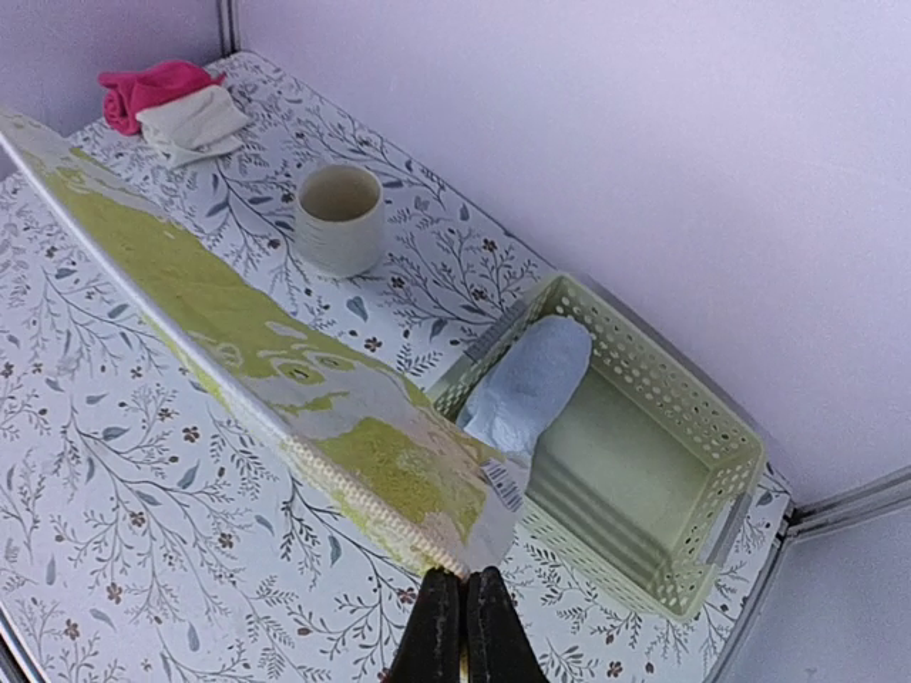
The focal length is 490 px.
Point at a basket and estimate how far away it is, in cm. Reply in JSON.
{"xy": [646, 470], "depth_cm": 46.7}
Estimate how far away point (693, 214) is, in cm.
40.7
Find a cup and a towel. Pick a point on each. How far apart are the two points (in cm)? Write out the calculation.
Cup: pixel (328, 191), depth: about 48.8 cm
Towel: pixel (134, 91), depth: about 51.4 cm
Difference in the image plane: about 36.7 cm
Depth difference = 51.4 - 48.8 = 2.6 cm
Total distance = sqrt(difference in the image plane^2 + depth difference^2) = sqrt(36.7^2 + 2.6^2) = 36.8 cm
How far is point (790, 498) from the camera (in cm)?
50.3
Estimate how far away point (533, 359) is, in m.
0.43
